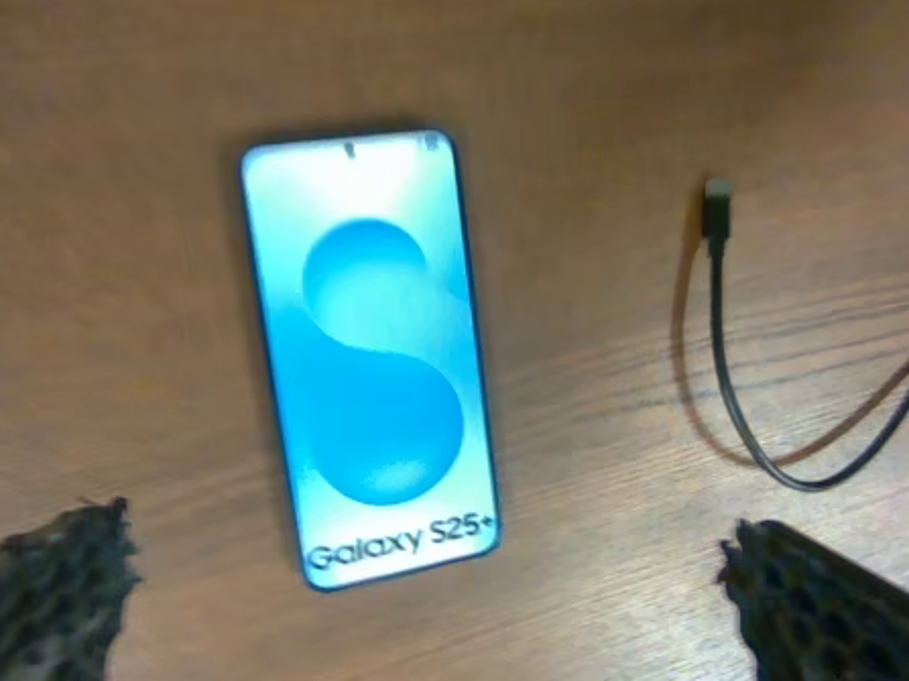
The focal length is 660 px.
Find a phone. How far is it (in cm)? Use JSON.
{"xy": [352, 200], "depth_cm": 22.5}
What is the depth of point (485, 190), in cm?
24.5
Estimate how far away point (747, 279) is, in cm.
27.8
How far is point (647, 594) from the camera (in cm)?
28.1
